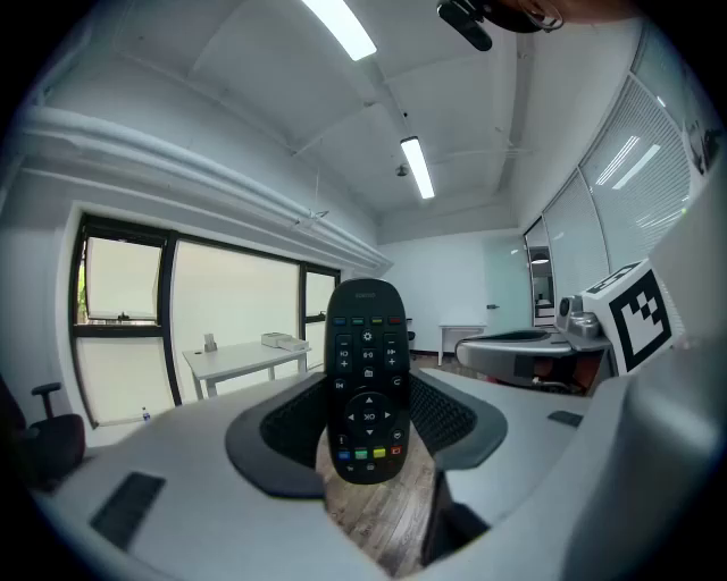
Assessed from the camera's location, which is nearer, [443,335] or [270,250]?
[270,250]

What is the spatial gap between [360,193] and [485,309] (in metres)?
3.247

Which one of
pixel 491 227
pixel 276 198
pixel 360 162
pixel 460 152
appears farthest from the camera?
pixel 491 227

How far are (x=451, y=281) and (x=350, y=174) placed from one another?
2.704 meters

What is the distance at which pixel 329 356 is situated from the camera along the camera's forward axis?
98mm

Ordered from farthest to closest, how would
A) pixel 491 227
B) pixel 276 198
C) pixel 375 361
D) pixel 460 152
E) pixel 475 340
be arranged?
1. pixel 491 227
2. pixel 460 152
3. pixel 276 198
4. pixel 475 340
5. pixel 375 361

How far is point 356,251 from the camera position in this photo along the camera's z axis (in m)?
2.817

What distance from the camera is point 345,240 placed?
221.4 cm

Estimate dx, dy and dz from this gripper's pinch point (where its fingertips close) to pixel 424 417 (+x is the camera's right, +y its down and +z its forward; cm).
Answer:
(2.6, 2.0, -2.8)

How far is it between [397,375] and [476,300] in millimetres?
3456

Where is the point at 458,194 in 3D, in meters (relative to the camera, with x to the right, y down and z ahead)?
(1.976, -2.011, 3.103)

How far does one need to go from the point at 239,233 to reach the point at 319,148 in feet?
5.416

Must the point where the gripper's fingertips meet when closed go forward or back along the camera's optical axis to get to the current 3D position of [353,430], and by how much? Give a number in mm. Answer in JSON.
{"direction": "back", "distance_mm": 19}

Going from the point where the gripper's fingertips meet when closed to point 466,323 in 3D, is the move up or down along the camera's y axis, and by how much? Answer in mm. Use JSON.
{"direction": "down", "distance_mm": 549}

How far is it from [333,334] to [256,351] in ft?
4.829

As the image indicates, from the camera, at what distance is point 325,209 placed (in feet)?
7.779

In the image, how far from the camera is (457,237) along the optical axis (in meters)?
3.131

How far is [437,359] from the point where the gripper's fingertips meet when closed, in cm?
354.7

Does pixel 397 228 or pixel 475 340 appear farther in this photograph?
pixel 397 228

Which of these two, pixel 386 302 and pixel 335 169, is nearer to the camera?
pixel 386 302

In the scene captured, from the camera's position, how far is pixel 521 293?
245.8 cm

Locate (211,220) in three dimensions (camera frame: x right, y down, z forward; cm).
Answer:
(-135.6, -60.7, 115.5)

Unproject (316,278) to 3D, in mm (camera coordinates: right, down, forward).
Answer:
(-805, -174, 2759)

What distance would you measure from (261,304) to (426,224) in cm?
342.1

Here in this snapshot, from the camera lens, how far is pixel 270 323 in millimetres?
2026

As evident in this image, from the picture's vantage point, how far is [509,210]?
2.616 metres

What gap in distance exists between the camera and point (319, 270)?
2.788 m
